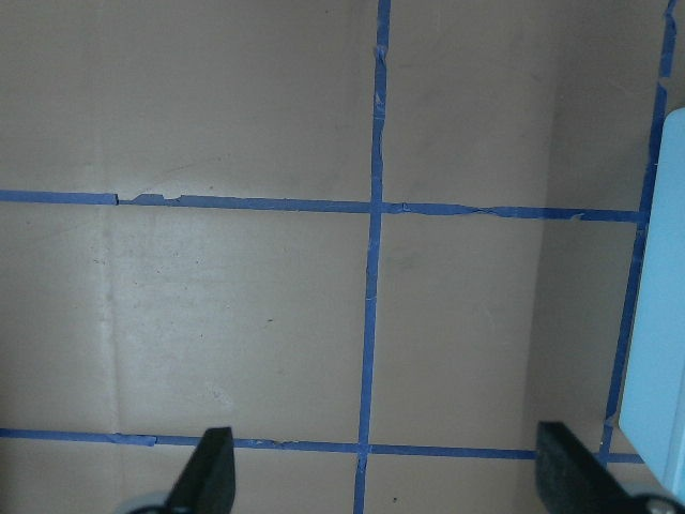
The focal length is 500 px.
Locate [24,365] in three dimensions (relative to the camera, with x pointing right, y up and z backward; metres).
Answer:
(-0.313, -0.106, -0.484)

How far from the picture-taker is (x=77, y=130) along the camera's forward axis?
0.435 m

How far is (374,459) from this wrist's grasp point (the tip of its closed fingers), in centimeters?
36.7

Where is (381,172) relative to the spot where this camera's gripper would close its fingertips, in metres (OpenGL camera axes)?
(0.021, 0.131, -0.277)

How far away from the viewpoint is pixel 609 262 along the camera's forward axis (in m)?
0.450

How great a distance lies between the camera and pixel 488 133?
0.428 m

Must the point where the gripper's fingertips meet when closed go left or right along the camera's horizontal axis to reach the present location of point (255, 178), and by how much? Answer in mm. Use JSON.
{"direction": "left", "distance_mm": 91}

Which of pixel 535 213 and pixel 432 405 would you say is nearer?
pixel 535 213

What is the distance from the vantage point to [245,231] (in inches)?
17.75

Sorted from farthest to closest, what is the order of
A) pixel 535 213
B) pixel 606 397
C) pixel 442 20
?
pixel 606 397 > pixel 535 213 > pixel 442 20

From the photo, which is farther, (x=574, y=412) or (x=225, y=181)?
(x=574, y=412)

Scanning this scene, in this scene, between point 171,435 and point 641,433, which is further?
point 171,435

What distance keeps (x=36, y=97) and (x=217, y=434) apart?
1.359 ft

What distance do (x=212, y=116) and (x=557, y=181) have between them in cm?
30.5

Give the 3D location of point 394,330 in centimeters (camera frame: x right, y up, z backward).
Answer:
(4.7, -6.9, -46.8)

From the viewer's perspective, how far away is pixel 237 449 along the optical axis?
498 millimetres

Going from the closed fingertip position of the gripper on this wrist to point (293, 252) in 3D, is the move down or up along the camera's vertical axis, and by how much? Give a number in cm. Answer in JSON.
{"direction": "up", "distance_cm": 6.2}

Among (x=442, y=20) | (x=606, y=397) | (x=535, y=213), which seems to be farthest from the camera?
(x=606, y=397)

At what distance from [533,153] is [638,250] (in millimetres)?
131

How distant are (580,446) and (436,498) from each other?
42.6 cm

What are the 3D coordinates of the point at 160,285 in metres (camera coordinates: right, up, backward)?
(-0.172, -0.026, -0.463)

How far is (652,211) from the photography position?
43.7 centimetres

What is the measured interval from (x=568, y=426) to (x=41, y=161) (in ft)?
1.808

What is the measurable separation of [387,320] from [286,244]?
11.8 centimetres

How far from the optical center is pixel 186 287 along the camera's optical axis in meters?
0.463

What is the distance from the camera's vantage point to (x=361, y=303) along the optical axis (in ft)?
1.519

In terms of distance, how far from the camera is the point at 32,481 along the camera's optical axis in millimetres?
512
